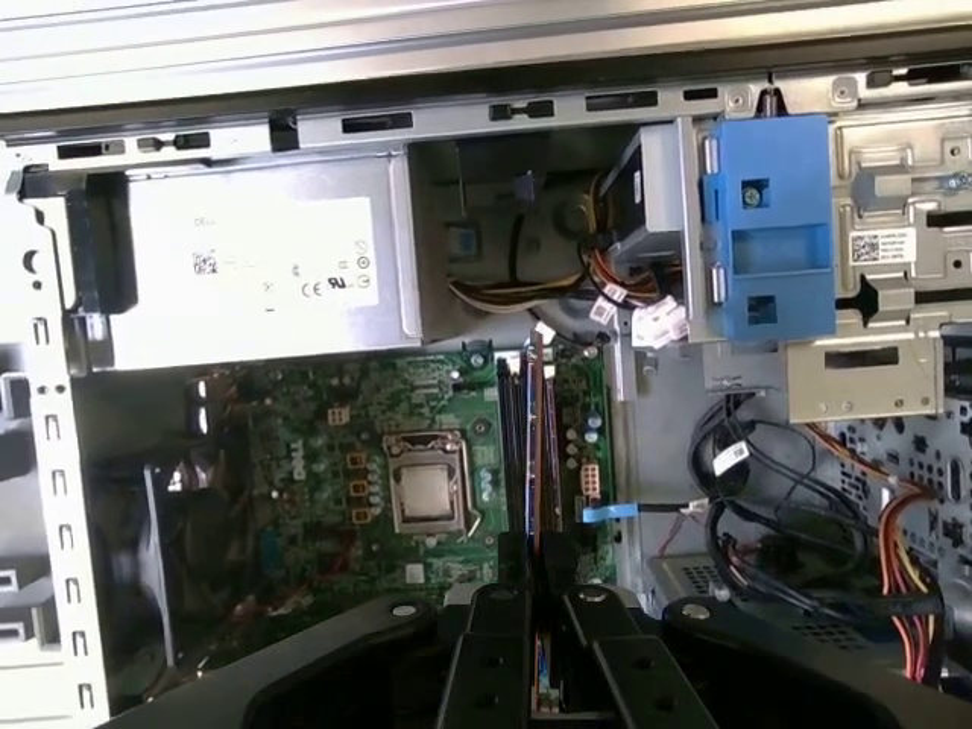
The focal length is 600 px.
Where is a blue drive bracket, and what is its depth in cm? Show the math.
Position in the image: (767, 205)
Endpoints: (764, 118), (772, 338)
Apparent size = √((772 - 764)² + (338 - 118)²) = 220 px
True size ≈ 8.1 cm
Depth = focal length × true size / apparent size = 600 × 8.1 / 220 = 22.1 cm
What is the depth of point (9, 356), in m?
0.401
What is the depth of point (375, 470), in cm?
38.7
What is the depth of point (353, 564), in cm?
39.9
